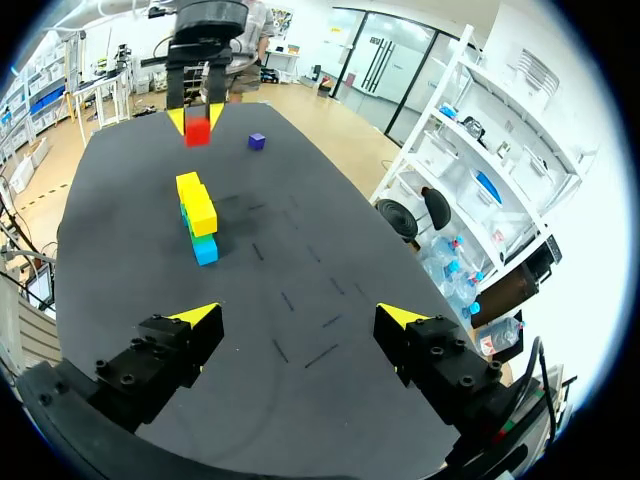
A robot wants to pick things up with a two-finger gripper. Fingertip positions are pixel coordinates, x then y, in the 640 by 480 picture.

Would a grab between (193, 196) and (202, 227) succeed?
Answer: No

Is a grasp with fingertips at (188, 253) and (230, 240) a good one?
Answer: No

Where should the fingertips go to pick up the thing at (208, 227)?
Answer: [[178, 217], [215, 205]]

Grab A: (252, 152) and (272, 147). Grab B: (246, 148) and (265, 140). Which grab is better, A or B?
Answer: B

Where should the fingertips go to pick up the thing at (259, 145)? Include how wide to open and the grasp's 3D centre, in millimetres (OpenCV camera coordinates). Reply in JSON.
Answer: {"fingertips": [[245, 146], [266, 141]], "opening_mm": 63, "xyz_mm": [-128, -224, 490]}

